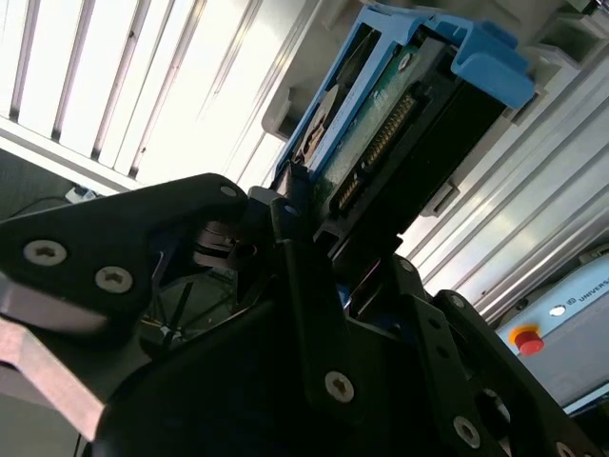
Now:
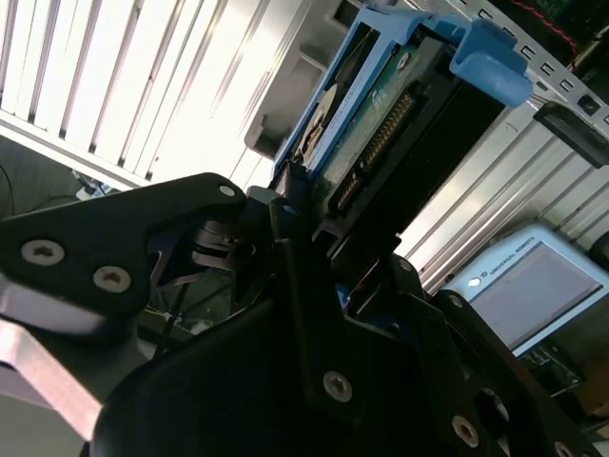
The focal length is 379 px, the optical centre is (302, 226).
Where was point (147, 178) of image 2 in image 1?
[132, 175]
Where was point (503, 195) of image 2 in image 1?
[602, 199]
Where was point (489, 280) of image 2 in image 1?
[576, 308]
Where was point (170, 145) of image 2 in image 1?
[161, 131]
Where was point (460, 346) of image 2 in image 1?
on the gripper
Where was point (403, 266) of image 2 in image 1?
on the gripper
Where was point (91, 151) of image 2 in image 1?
[55, 141]
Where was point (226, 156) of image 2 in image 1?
[237, 147]
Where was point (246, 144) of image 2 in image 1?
[265, 128]
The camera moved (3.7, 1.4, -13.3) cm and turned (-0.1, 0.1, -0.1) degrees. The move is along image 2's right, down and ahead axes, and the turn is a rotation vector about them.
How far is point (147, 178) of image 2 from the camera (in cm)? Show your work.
Same point in image 1: (132, 175)
Lens distortion: small
With the camera's turn undone = (132, 175) rotated by (0.1, -0.1, 0.1) degrees = (131, 174)
Disparity in x = 131 - 147 = -16 px
Pixels from centre = 131 - 302 = -171 px
Depth = (focal length × move right - pixels from centre × move ahead) / disparity = (379 × 3.7 - (-171) × (-13.3)) / (-16) = (1402.3 - 2274.3) / (-16) = -872 / (-16) = 54.5 cm
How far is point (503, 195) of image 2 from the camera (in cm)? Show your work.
Same point in image 1: (602, 199)
Lens distortion: small
With the camera's turn undone = (602, 199) rotated by (0.1, -0.1, 0.1) degrees = (601, 199)
Disparity in x = 601 - 503 = 98 px
Pixels from centre = 601 - 302 = 299 px
Depth = (focal length × move right - pixels from centre × move ahead) / disparity = (379 × 3.7 - 299 × (-13.3)) / 98 = (1402.3 - (-3976.7)) / 98 = 5379 / 98 = 54.9 cm
